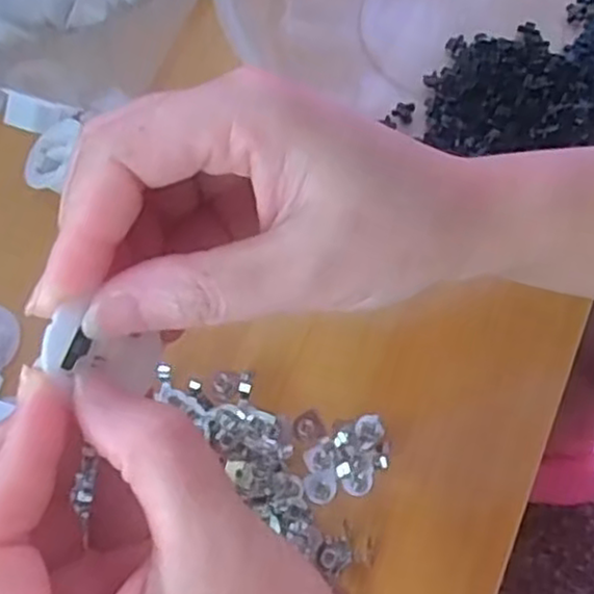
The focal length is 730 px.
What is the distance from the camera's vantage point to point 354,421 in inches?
11.03

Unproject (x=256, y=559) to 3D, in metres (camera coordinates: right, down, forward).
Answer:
(-0.008, 0.061, 0.173)

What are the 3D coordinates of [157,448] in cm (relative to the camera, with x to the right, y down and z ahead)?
(-3.0, 3.4, 17.3)

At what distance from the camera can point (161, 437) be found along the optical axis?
0.174 meters

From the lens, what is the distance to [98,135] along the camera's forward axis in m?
0.182

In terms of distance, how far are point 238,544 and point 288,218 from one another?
80 mm

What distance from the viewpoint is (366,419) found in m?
0.279

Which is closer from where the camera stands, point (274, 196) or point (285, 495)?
point (274, 196)

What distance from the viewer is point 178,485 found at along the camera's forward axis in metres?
0.172

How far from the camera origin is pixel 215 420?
28.5 cm

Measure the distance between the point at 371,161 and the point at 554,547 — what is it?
2.160 ft

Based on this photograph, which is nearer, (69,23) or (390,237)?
(390,237)

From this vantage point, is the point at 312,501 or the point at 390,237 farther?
the point at 312,501

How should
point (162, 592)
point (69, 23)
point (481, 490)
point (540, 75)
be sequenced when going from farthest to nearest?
point (69, 23) > point (540, 75) > point (481, 490) > point (162, 592)

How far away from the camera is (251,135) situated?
18.1 centimetres

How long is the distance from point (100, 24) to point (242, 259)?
239mm

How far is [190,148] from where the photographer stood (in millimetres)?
182

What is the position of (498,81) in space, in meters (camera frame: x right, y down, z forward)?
(0.093, -0.098, 0.322)

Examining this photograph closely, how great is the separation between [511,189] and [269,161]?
0.244ft

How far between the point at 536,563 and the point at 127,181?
67.7cm

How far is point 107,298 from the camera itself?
7.26 inches

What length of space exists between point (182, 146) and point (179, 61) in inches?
8.34

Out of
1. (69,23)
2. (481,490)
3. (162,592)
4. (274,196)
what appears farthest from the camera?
(69,23)
